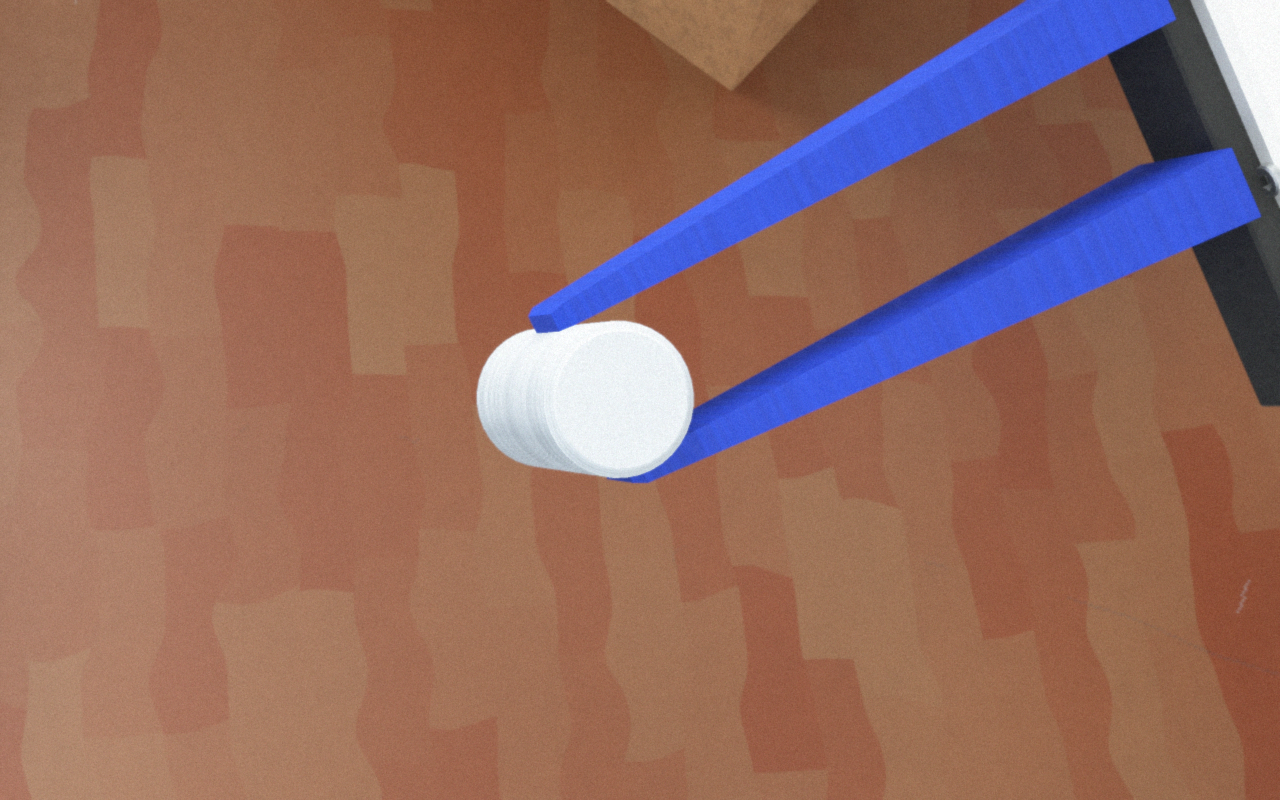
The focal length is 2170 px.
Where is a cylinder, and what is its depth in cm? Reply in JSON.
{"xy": [587, 399], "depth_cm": 27.0}
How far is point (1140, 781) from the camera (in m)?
0.460
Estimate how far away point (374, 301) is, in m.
0.483
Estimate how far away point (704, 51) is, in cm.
51.9
